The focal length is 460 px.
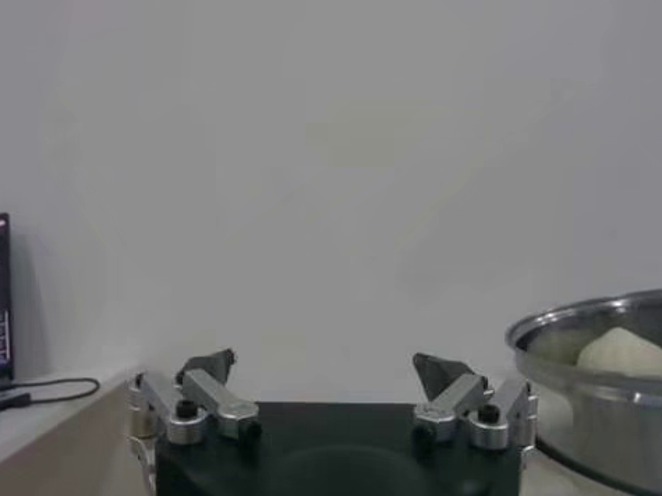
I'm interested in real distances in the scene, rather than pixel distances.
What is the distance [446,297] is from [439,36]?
37.6cm

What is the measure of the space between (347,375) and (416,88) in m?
0.428

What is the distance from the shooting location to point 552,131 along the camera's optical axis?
655 mm

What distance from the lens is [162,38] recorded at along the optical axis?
0.693m

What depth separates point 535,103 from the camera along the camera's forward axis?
2.159ft

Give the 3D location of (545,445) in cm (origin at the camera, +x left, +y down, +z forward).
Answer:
(-15.9, 14.6, 34.7)

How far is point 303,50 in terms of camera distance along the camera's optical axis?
681 mm

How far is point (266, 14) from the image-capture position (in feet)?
2.249

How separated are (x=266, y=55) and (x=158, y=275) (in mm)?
372

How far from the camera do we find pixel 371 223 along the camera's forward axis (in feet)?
2.202

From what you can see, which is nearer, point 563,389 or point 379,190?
point 563,389

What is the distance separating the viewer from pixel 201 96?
68.8 cm

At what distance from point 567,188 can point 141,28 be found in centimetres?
67.8

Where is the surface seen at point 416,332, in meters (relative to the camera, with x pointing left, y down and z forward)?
(-0.121, 0.121, 0.666)

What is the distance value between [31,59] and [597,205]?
0.883 meters

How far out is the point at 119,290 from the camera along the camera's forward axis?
2.263ft

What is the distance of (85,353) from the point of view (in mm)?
691

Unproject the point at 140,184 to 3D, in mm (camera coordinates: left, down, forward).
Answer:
(295, -97, 691)

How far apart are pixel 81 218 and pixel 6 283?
5.73 inches

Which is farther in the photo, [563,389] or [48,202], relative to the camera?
[48,202]
